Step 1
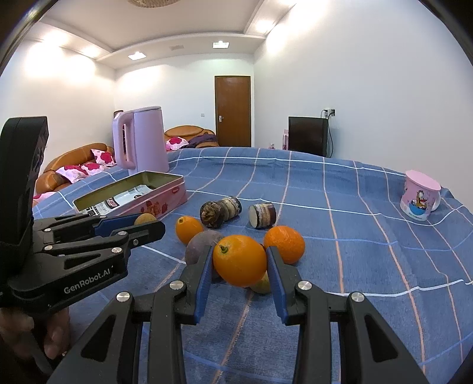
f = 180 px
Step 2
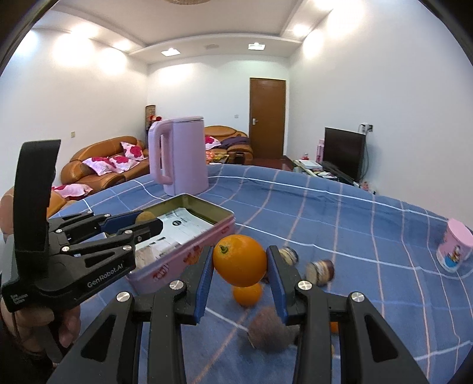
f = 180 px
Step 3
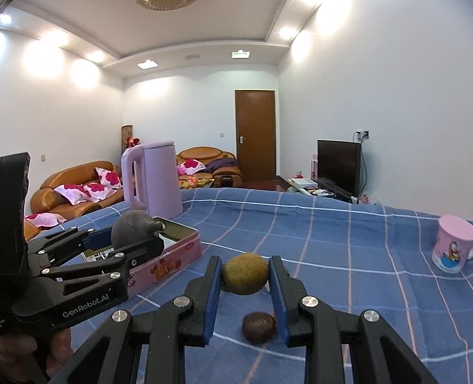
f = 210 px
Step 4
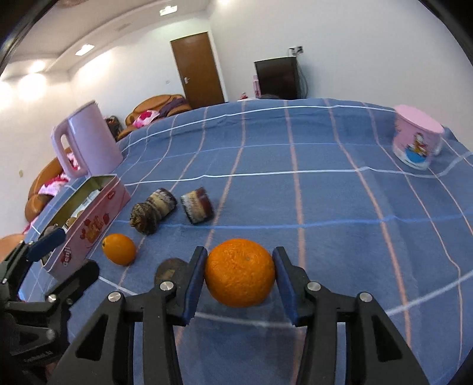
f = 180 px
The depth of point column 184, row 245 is seven inches.
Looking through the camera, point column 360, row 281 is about four inches away.
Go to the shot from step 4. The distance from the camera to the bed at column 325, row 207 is seven inches.
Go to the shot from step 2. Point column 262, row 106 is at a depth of one hundred fifty-three inches.
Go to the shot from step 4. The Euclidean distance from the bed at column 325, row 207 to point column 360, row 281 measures three inches.
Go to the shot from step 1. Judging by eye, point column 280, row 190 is fifteen inches from the camera.
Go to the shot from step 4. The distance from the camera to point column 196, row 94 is one hundred forty-two inches.
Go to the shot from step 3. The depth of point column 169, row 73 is one hundred fifty-seven inches.
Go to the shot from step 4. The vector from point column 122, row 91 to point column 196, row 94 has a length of seventy inches.
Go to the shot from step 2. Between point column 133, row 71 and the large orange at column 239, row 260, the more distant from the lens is point column 133, row 71.
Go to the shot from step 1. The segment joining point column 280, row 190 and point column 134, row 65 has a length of two hundred inches.
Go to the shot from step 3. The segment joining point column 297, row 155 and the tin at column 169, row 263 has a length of one hundred thirty-one inches.
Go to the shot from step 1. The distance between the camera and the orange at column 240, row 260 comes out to four inches.
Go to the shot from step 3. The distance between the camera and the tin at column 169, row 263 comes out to twelve inches.
